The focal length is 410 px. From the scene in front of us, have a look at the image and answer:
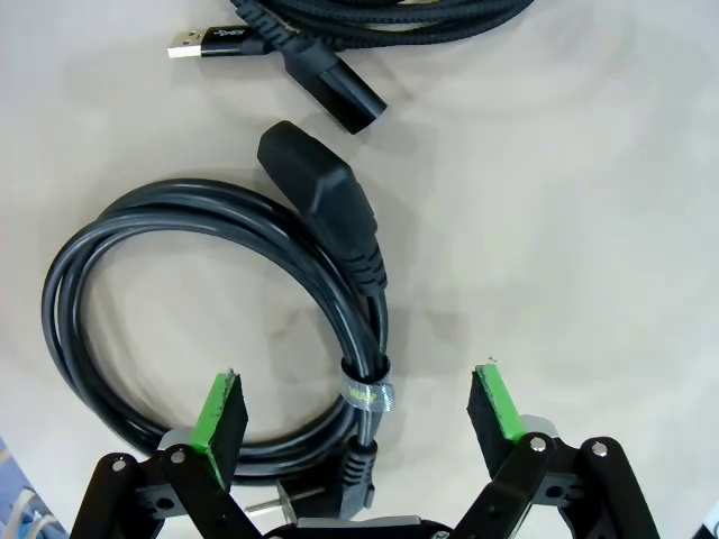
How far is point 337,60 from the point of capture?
0.11m

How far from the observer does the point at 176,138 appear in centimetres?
12.9

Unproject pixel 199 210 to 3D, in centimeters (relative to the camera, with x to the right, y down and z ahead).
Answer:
(-5.3, -2.2, 12.7)

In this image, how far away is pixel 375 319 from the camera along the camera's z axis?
0.14 meters

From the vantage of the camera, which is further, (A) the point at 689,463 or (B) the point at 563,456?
(A) the point at 689,463

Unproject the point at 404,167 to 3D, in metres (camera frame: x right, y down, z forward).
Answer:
(0.016, -0.037, 0.133)

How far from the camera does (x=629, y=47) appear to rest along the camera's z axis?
11.4 cm

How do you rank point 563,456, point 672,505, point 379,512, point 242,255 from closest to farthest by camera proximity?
point 563,456, point 242,255, point 379,512, point 672,505

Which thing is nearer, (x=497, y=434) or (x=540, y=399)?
(x=497, y=434)

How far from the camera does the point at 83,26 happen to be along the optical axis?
11.0 centimetres

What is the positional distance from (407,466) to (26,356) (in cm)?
20.8

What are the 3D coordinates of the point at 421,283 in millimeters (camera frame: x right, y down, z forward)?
(23, 3, 148)

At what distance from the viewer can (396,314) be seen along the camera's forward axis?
0.501 feet

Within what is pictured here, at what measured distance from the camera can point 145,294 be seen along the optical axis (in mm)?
150

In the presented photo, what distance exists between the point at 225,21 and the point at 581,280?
0.17 metres

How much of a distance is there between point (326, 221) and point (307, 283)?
0.03m

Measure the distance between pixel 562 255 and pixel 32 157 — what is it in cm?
22.2

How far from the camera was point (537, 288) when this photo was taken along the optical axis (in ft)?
0.49

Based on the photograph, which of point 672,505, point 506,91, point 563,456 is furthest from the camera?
point 672,505

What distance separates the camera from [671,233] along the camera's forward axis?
14.0cm

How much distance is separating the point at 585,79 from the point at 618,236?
0.06 meters

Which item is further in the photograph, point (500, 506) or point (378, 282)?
point (378, 282)

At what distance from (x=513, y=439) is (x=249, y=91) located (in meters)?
0.14
